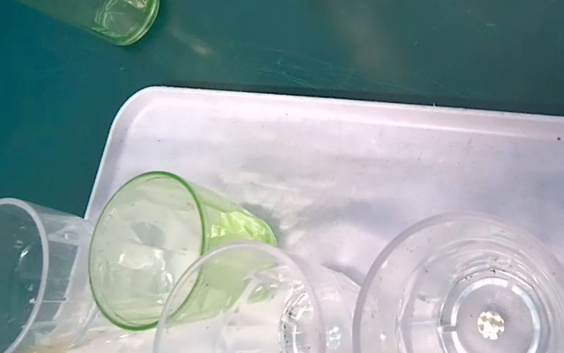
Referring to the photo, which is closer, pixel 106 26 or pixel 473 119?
pixel 473 119

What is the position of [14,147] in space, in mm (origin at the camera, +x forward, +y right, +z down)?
(468, -221, -23)

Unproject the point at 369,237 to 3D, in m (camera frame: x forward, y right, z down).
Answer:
(0.276, 0.054, 0.034)

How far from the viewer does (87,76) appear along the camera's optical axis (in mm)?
444

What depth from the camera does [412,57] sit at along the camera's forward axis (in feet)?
0.952

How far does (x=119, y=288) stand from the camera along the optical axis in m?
0.271

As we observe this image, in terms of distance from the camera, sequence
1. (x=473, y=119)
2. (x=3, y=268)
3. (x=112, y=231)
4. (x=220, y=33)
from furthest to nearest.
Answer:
(x=220, y=33) > (x=3, y=268) > (x=112, y=231) > (x=473, y=119)

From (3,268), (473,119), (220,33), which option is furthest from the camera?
(220,33)

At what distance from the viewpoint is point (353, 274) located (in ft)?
0.908

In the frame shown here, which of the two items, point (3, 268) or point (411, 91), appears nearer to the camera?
point (411, 91)

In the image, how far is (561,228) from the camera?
0.219 m

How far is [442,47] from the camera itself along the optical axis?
28.1 cm

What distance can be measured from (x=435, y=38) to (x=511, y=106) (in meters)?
0.066

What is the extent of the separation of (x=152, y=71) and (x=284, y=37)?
0.119 m

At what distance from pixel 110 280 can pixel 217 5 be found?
213 mm

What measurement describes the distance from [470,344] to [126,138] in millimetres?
293

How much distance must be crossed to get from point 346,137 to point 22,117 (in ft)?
1.032

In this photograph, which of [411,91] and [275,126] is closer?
[411,91]

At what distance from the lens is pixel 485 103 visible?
0.258 metres

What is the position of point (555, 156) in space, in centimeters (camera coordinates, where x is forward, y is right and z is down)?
(22.8, 14.8, -1.1)

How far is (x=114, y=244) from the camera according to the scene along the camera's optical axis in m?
0.279

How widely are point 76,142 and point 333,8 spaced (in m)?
0.237

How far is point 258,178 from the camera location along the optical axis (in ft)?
1.071
